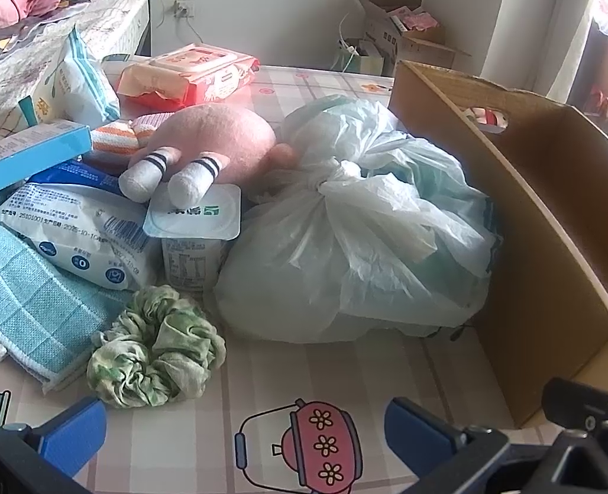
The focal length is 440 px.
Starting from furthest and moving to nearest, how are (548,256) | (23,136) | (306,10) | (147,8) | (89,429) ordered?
(306,10)
(147,8)
(23,136)
(548,256)
(89,429)

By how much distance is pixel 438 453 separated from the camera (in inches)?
3.93

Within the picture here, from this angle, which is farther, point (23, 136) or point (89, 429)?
point (23, 136)

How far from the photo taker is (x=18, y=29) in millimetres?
765

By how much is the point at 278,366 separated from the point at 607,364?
0.22m

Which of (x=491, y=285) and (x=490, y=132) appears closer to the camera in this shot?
(x=491, y=285)

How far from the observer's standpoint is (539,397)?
0.26 m

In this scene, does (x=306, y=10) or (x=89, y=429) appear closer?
(x=89, y=429)

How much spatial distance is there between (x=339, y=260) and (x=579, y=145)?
1.536 ft

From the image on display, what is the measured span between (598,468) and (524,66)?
1948 millimetres

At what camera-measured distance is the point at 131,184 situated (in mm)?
280

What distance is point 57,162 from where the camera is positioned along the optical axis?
28.2cm

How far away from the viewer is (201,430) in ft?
0.78

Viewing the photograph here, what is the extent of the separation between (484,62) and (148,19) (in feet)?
4.51

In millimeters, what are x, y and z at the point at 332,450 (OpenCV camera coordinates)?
(20, 120, 244)

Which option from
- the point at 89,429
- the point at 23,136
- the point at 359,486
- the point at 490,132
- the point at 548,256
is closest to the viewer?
the point at 89,429

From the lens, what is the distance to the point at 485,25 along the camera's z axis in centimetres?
152.8

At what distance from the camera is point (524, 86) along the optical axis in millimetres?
1654

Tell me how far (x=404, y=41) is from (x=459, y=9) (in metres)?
0.33

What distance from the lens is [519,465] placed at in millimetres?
80

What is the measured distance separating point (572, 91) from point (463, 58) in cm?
57.7

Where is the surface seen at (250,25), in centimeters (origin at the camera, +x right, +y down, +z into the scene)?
(-21.7, -103.8, 186.0)

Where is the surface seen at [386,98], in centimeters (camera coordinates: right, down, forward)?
(13.6, -24.0, 67.7)
